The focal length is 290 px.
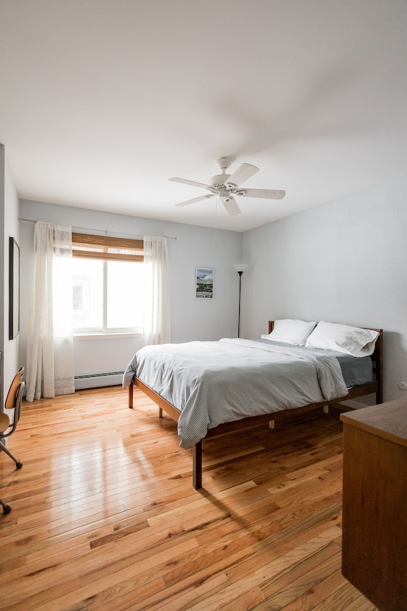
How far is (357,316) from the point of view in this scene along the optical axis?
11.8ft

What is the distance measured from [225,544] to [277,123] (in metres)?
2.77

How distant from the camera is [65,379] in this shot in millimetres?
4137

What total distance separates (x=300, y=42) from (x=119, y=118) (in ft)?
4.27

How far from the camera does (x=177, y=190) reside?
3533 millimetres

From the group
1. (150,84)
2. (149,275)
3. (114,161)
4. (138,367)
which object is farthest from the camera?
(149,275)

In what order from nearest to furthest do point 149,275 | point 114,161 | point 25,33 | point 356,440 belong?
1. point 356,440
2. point 25,33
3. point 114,161
4. point 149,275

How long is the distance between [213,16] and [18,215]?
11.4 ft

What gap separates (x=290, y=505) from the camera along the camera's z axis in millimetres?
1897

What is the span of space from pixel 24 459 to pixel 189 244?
3.76 m

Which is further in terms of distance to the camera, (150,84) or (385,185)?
(385,185)

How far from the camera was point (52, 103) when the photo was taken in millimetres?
2029

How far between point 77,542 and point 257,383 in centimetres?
153

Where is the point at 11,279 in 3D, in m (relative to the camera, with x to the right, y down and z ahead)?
(-1.92, -0.26, 2.94)

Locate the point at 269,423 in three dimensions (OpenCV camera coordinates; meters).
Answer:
(0.70, 1.25, 3.11)

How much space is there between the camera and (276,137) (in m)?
2.38

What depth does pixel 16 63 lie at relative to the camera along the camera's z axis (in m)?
1.69

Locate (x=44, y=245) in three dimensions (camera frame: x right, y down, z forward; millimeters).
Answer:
(-2156, -805, 3971)

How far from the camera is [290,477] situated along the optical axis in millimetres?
2199

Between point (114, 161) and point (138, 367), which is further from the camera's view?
point (138, 367)

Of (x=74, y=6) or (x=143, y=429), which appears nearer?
(x=74, y=6)

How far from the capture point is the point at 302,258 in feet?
14.3

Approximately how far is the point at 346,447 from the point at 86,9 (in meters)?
2.33
